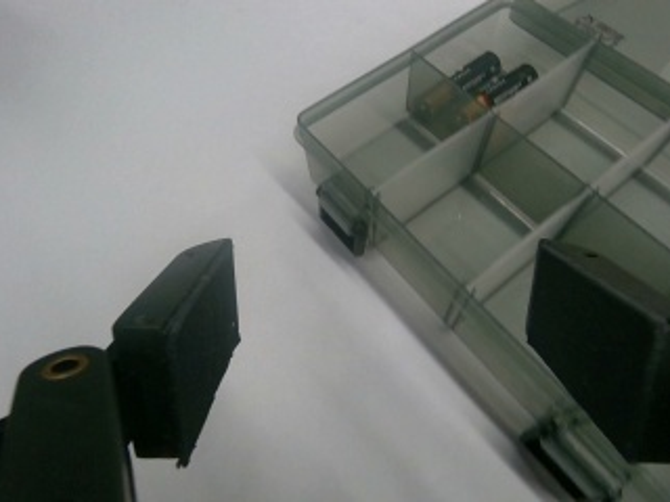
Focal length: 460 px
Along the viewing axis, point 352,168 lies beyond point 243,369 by 4 cm.
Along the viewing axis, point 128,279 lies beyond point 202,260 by 11 cm.
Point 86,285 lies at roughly 20 cm from the camera.
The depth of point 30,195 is 23 cm.
